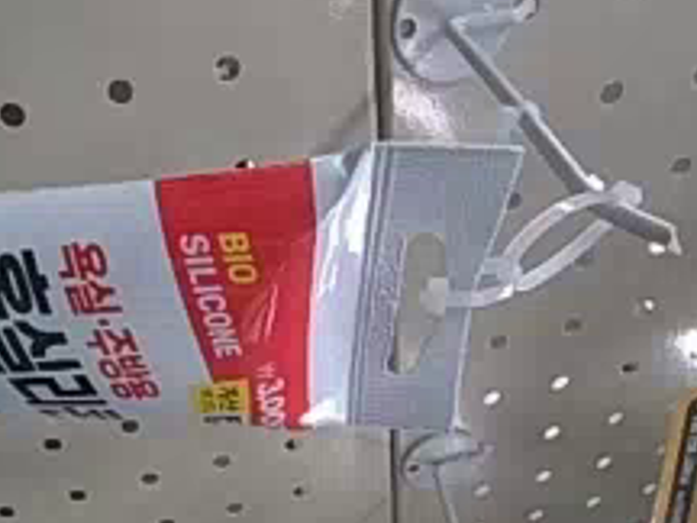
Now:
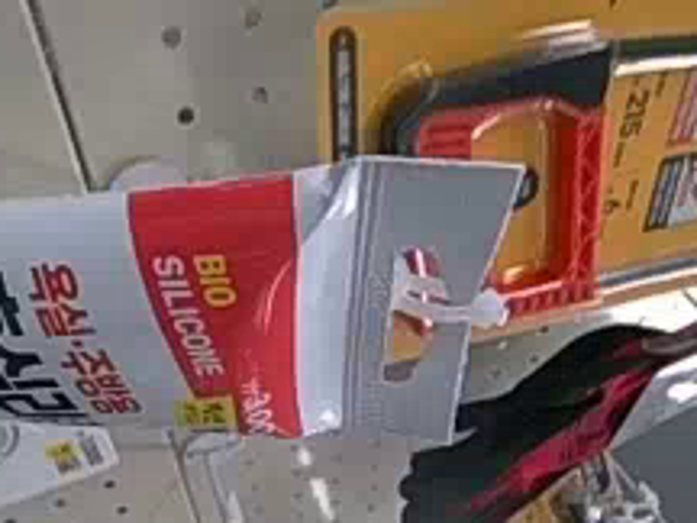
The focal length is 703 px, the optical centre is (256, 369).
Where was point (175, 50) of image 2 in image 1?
[496, 350]
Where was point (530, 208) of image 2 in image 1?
out of view
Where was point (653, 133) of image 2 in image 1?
out of view
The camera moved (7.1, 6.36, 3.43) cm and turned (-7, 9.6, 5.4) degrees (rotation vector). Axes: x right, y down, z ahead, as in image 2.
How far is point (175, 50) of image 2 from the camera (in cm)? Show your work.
Match in image 1: (496, 350)
Lens distortion: small
Corrected for the turn = (496, 350) rotated by (7, -9.6, -5.4) degrees = (366, 249)
Shift in y = 249 - 50 = 199 px
Pixels from centre = 249 - 369 = -120 px
Depth = (focal length * move down - pixels from centre * move ahead) / shift = (703 * 6.36 - (-120) * 3.43) / 199 = (4471.08 - (-411.6)) / 199 = 4882.68 / 199 = 24.5 cm
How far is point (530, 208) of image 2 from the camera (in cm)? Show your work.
Match in image 1: out of view, so can't triangulate
Depth ~ 24.0 cm
